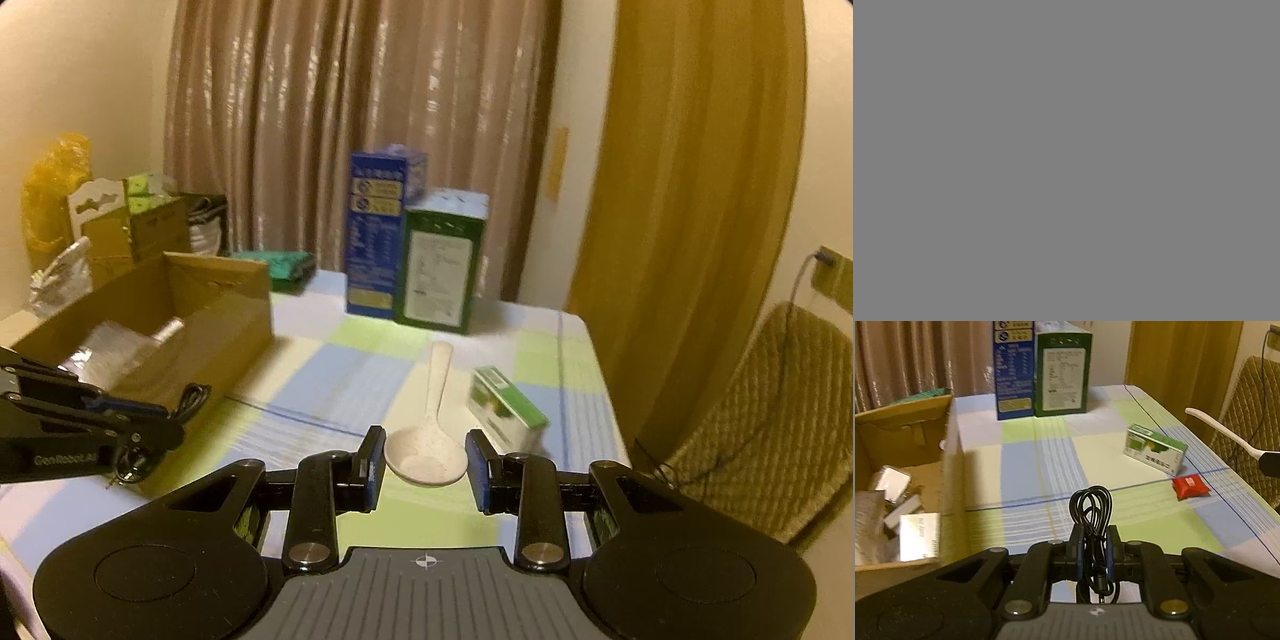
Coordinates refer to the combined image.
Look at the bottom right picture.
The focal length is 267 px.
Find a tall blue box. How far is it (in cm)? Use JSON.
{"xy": [1013, 359], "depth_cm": 52.3}
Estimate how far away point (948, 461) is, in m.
0.28
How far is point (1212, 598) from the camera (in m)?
0.06
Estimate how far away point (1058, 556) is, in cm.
10.2
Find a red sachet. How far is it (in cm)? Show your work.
Pixel: (1190, 487)
Edges: (1189, 474), (1193, 497)
Span in the image = √((1193 - 1189)² + (497 - 474)²) = 23 px
Physical span ≈ 4.1 cm
Distance = focal length × physical span / span in the image = 267 × 4.1 / 23 = 47.6 cm
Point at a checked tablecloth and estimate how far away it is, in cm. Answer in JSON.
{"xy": [1028, 466], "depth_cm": 47.1}
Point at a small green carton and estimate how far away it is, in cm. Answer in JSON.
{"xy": [1155, 449], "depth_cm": 48.2}
